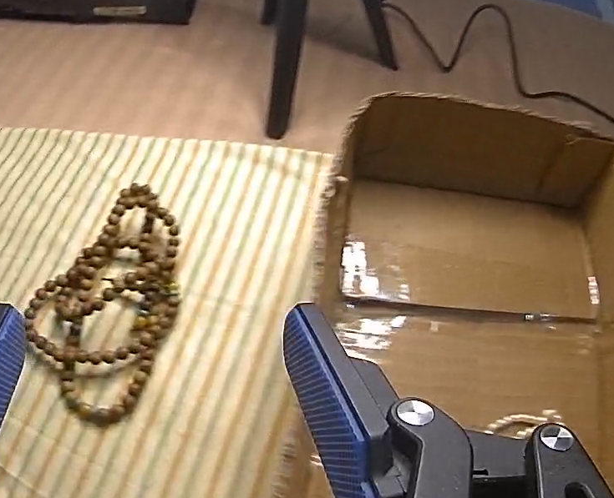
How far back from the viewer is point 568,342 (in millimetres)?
251

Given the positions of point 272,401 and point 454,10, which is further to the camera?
point 454,10

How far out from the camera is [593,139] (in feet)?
0.836

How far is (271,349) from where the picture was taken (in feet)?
0.802

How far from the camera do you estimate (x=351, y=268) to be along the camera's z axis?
0.263 m

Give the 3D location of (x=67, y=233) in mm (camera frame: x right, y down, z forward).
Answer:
(-133, -7, 266)

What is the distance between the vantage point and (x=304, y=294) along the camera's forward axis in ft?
0.856

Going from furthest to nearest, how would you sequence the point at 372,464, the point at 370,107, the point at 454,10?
the point at 454,10 → the point at 370,107 → the point at 372,464

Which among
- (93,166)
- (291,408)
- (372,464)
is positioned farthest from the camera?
(93,166)

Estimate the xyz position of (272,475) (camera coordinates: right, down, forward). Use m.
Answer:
(-0.009, 0.099, 0.212)

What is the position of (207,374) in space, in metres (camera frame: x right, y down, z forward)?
(-0.044, 0.059, 0.234)

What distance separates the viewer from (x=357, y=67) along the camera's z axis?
0.371 m

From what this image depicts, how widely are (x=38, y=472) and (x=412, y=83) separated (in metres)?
0.346

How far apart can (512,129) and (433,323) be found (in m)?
0.110

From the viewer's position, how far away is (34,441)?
0.204 meters

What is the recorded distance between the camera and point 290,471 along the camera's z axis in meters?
0.158

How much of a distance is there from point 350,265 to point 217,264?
6.9cm

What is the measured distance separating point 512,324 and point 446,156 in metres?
0.098

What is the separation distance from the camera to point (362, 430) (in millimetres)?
81

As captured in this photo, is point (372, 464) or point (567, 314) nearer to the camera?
point (372, 464)

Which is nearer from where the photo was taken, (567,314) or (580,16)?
(567,314)

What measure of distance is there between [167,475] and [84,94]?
0.877ft

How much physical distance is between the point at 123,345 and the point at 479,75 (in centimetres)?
32.1
